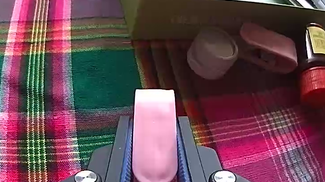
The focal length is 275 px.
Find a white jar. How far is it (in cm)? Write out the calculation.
Location: (213, 53)
Edge pixels: (193, 39), (230, 68)
Span in pixels = sqrt((230 - 193)**2 + (68 - 39)**2) = 47 px
True span ~ 2.7 cm
Depth = focal length * true span / span in pixels = 275 * 2.7 / 47 = 15.8 cm
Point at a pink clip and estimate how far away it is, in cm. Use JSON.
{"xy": [270, 46], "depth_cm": 16.1}
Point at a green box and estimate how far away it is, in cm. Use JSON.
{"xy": [241, 20], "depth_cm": 17.0}
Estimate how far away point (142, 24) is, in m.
0.16
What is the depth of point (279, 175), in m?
0.13
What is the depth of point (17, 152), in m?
0.11
